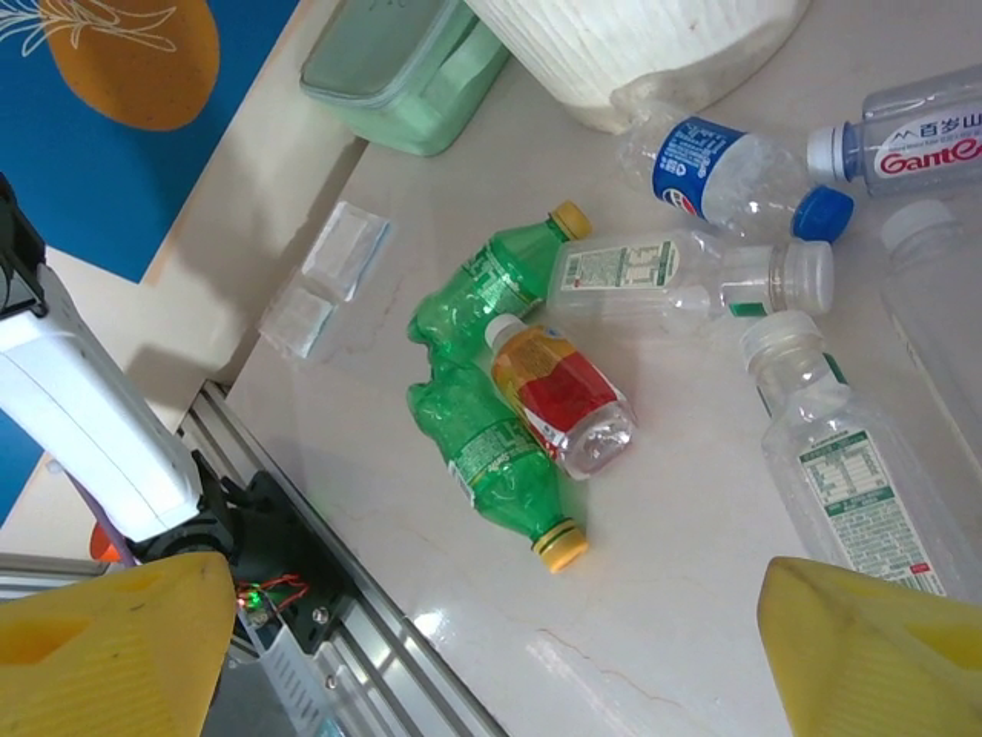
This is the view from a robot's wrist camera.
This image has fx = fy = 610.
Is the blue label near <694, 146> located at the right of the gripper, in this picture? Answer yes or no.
yes

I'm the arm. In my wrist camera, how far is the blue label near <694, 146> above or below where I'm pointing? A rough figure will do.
up: 3 centimetres

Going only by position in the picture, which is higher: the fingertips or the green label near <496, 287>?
the green label near <496, 287>

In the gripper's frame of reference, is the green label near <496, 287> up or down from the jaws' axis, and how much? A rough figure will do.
down: 7 centimetres

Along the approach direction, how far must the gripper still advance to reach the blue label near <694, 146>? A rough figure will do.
32 centimetres

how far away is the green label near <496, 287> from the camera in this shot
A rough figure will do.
44 centimetres

